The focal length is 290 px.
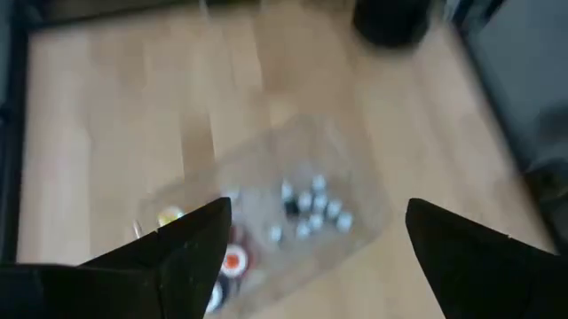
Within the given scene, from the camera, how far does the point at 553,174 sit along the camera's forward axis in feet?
1.245

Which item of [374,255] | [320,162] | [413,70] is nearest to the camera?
[374,255]

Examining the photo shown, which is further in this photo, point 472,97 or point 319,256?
point 472,97

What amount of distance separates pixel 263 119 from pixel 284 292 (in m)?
0.247

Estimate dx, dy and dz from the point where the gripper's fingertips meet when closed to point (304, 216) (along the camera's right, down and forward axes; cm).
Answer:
(1.5, 5.6, 28.6)

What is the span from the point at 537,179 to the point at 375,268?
0.259 metres

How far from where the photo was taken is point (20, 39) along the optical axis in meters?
0.484

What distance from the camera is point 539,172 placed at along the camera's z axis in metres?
0.391

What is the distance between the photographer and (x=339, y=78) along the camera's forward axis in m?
0.458

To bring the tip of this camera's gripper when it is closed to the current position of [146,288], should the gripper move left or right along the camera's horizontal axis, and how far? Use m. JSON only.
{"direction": "left", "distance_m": 0.039}

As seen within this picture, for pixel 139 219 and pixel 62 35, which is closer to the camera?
pixel 139 219

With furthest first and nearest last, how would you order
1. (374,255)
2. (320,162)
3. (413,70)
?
(413,70) > (320,162) > (374,255)

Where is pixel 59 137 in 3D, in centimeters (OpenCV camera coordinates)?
(-34.7, -3.8, 43.5)

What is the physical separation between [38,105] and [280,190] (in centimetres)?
40.9

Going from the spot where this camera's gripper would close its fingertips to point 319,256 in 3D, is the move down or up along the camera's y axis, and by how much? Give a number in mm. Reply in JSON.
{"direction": "down", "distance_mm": 106}

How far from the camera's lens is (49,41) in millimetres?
487

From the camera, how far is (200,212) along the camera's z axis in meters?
0.089

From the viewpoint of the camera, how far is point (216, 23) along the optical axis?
492mm

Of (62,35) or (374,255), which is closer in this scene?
(374,255)

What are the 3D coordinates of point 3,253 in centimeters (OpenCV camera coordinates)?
(-37.8, 12.2, 38.0)

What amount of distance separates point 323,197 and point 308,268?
0.096m

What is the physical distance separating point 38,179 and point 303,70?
0.430 m

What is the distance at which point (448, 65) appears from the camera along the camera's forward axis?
463 millimetres

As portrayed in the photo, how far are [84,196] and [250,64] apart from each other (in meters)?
0.317

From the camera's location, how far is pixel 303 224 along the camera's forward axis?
1.288 feet

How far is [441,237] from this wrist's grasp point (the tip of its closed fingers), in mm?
44

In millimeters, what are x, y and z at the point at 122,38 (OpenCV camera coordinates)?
(-281, -212, 487)
